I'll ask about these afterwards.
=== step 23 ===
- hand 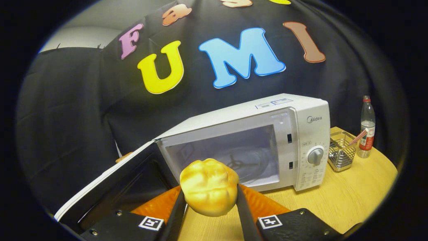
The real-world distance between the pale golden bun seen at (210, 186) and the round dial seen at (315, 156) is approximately twenty-three centimetres.
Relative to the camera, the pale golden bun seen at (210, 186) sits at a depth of twelve centimetres.
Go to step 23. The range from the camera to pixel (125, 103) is seventy-five centimetres.
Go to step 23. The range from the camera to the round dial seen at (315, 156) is twenty centimetres.
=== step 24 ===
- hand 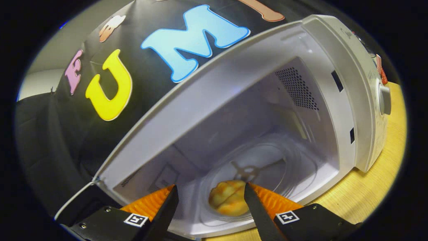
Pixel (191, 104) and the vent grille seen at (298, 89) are thirteen centimetres apart.
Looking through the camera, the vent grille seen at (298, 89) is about fourteen centimetres away.
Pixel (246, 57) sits nine centimetres from the camera.
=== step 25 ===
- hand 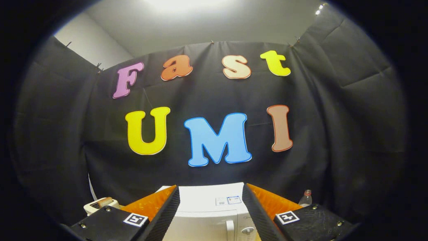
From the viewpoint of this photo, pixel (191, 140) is seventy centimetres away.
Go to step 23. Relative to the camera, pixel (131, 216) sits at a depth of five centimetres.
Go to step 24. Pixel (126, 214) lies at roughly five centimetres from the camera.
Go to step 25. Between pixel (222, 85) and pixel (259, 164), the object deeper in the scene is pixel (222, 85).
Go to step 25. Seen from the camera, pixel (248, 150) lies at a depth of sixty-seven centimetres.
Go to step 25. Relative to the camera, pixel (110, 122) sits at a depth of seventy-three centimetres.
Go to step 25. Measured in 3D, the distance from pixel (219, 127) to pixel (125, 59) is two hundred forty-five centimetres.
